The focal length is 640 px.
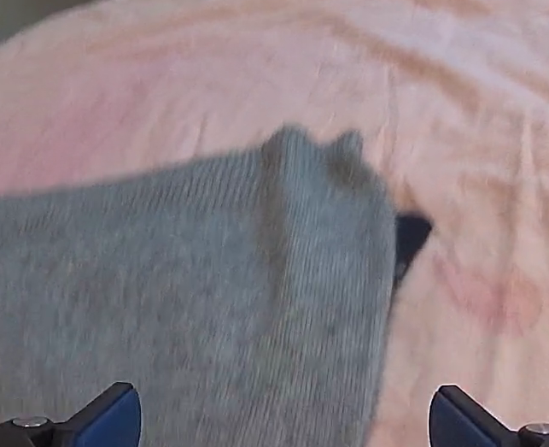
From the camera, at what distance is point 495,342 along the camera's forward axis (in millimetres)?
213

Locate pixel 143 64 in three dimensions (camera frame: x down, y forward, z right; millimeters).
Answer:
(-147, 572, -121)

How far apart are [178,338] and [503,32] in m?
0.302

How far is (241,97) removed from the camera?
0.446m

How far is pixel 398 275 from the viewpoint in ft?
0.836

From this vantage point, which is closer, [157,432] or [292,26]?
[157,432]

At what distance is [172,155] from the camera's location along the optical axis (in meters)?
0.409

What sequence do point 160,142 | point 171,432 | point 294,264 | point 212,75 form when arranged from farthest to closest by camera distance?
point 212,75, point 160,142, point 294,264, point 171,432

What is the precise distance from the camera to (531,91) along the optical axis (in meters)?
0.331

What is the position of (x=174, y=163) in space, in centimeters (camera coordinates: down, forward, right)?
(-3.8, 39.9, -6.3)

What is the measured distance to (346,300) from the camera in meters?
0.232

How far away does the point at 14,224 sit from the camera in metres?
0.377

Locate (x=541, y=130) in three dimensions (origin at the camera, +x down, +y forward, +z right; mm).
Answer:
(-48, 299, 133)

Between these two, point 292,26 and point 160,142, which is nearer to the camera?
point 160,142

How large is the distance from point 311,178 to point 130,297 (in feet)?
0.338

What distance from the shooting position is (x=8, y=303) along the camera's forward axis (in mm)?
287

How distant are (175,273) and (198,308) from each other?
0.099 feet

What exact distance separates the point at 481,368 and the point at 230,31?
438mm

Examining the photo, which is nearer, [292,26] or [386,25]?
[386,25]

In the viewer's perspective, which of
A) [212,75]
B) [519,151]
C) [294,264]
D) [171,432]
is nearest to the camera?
[171,432]

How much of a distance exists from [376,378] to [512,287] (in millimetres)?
66

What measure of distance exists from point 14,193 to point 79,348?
218mm

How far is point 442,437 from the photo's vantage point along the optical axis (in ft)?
0.408
